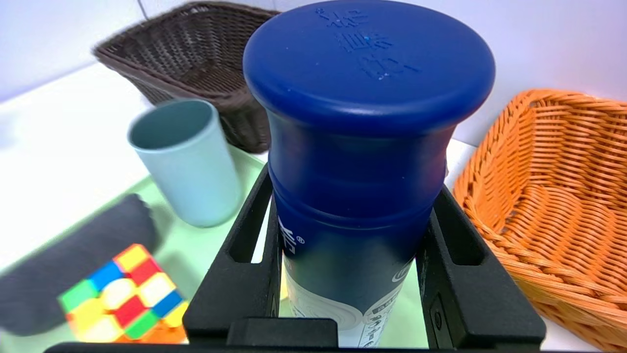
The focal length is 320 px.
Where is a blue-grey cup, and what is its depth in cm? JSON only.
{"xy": [186, 173], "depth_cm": 25.4}
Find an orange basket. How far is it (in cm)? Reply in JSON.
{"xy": [541, 189], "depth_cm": 30.2}
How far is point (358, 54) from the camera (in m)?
0.064
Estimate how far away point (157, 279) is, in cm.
21.5
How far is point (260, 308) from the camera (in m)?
0.070
